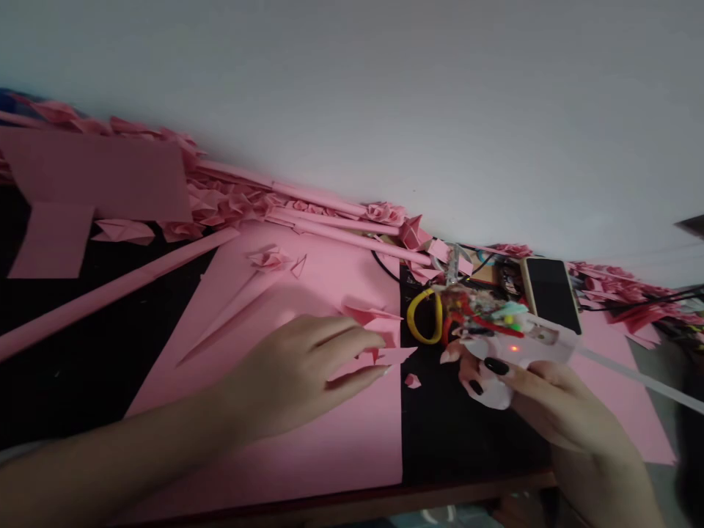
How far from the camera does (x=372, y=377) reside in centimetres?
16.6

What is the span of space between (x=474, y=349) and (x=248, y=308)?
0.697 feet

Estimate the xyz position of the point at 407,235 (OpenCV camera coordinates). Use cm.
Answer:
(7.9, -5.5, 32.6)

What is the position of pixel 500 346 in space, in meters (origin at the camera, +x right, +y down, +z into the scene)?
(0.116, 0.086, 0.174)

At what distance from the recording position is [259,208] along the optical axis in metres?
0.25

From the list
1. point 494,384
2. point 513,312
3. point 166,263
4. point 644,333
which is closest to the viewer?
point 513,312

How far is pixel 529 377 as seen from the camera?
15.7 cm

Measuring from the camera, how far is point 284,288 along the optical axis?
0.25 meters

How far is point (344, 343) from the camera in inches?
5.89

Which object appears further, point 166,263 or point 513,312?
point 166,263

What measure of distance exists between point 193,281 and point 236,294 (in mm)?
42

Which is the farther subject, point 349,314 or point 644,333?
point 644,333

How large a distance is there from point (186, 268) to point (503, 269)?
1.521ft

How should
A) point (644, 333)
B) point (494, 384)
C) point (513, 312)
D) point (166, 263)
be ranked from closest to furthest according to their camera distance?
1. point (513, 312)
2. point (494, 384)
3. point (166, 263)
4. point (644, 333)

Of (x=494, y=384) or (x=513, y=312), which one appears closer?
(x=513, y=312)

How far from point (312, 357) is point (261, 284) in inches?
5.34

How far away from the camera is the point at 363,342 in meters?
0.15

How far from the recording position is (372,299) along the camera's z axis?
283 millimetres

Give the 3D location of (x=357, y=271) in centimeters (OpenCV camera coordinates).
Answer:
(0.8, 1.4, 30.0)

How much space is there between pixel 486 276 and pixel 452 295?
270 mm

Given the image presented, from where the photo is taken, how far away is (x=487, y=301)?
17.1 cm

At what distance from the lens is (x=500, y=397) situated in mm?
184

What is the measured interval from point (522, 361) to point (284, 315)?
0.687ft
